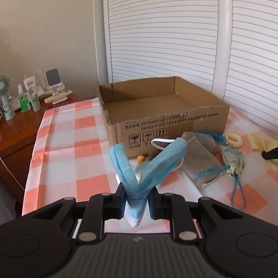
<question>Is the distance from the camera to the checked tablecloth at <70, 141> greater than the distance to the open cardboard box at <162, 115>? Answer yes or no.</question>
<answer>yes</answer>
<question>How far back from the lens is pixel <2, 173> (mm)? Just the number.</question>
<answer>485</answer>
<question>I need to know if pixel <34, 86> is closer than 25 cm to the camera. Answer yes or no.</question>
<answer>no</answer>
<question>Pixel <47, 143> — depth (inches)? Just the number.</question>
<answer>13.7</answer>
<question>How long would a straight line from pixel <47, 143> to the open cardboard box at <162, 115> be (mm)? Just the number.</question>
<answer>260</answer>
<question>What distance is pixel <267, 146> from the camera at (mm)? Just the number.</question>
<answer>293</answer>
